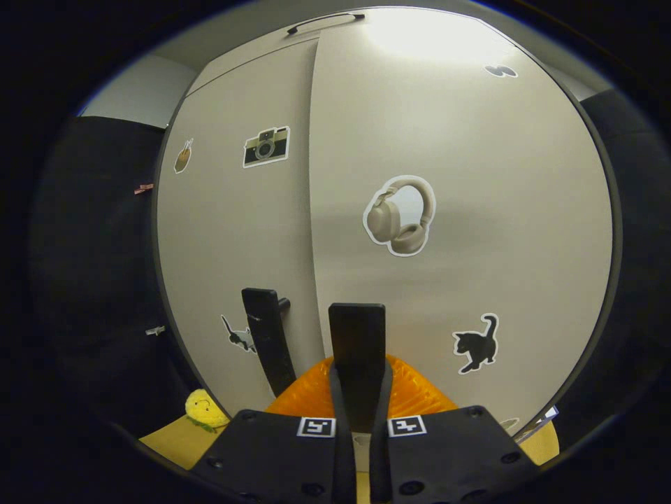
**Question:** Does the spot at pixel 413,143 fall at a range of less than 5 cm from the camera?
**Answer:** nope

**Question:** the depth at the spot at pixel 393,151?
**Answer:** 12.6 cm

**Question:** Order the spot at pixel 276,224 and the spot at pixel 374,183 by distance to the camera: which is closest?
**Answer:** the spot at pixel 374,183

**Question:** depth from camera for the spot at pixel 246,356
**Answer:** 20.3 cm

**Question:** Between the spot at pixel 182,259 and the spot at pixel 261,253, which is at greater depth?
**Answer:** the spot at pixel 182,259

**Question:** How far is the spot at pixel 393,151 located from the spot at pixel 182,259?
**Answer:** 25.2 cm

